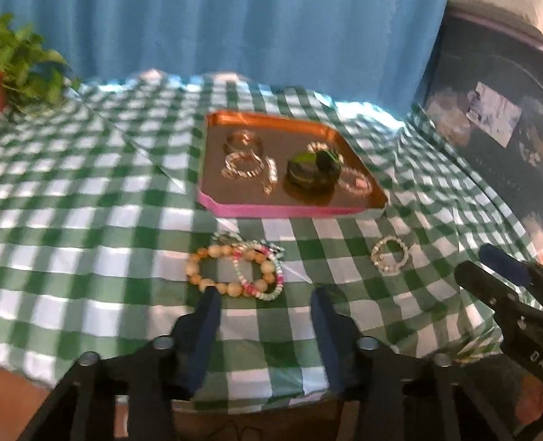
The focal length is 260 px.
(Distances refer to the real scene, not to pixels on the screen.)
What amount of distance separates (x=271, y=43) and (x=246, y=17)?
105 millimetres

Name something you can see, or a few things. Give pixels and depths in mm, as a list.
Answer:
- blue curtain [221, 14]: 471 mm
- tray [221, 205]: 271 mm
- table [51, 234]: 207 mm

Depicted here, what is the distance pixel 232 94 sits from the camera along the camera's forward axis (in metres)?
0.551

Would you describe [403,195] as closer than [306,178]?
No

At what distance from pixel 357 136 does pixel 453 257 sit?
32.7 centimetres

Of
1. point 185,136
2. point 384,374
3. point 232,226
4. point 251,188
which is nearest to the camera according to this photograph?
point 384,374

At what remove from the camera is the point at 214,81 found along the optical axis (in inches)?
23.95

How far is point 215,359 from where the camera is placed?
0.174 meters

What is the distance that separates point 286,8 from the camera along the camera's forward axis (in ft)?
1.435

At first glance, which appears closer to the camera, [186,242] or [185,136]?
[186,242]

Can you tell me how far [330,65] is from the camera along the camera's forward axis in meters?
0.552

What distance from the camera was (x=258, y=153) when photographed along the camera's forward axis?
0.387 meters

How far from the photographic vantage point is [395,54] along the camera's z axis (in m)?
0.535

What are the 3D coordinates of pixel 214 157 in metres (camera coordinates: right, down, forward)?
(-0.081, -0.090, 0.359)

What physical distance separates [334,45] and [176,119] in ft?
1.349

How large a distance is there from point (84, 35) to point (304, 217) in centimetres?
66.0

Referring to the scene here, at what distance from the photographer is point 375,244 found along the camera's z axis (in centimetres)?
29.6

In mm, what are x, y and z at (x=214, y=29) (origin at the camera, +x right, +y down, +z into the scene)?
(-132, -460, 493)
